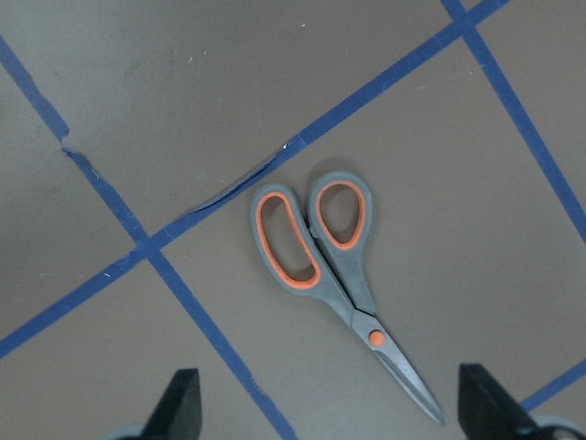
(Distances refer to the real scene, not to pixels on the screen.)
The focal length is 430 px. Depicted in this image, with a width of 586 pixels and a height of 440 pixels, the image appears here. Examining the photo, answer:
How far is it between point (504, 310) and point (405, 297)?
0.068 metres

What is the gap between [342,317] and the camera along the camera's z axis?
0.275 metres

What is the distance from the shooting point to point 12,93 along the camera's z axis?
0.255 m

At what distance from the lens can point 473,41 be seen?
0.261 metres

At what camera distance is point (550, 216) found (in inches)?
10.88

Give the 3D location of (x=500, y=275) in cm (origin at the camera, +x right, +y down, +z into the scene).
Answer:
(13.6, 3.6, 28.0)

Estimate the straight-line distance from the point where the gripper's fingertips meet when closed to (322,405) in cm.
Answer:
14.3

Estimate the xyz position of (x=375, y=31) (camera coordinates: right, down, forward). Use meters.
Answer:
(0.050, -0.115, 0.258)

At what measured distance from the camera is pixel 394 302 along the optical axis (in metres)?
0.280

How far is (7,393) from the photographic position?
0.277m

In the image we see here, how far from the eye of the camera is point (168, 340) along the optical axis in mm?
277

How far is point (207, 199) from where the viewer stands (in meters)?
0.267

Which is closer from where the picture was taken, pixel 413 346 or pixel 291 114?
pixel 291 114

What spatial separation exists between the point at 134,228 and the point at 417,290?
0.613 ft

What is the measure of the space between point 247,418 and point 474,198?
0.685 ft

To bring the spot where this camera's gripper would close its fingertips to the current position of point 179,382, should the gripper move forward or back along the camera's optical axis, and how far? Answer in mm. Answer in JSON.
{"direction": "back", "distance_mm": 26}

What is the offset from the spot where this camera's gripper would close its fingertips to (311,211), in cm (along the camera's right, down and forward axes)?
(-0.1, -6.4, 10.4)

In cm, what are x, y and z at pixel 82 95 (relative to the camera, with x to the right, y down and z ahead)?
(-12.8, -7.6, 25.7)

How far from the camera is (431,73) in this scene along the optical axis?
0.263m

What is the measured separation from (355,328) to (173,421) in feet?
0.579

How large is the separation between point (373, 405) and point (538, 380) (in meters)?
0.115

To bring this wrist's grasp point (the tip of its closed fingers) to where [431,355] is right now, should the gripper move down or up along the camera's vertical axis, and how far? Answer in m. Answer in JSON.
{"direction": "down", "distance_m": 0.032}

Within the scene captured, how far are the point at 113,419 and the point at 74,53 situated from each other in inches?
9.23
